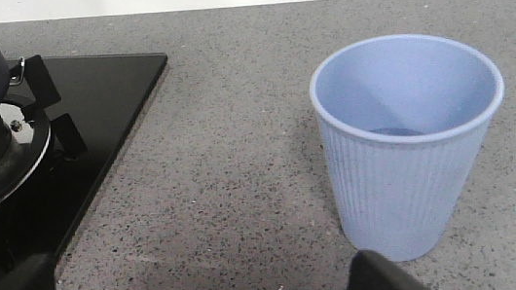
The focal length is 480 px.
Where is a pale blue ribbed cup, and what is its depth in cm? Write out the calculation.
Pixel: (406, 103)
Edges: (344, 230), (430, 36)
Apparent size = sqrt((430 - 344)^2 + (230 - 36)^2) = 212 px
Physical size: about 11.6 cm
Depth = focal length * physical size / apparent size = 480 * 11.6 / 212 = 26.3 cm
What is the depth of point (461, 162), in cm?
21.2
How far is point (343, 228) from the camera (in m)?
0.291
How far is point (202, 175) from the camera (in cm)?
36.1
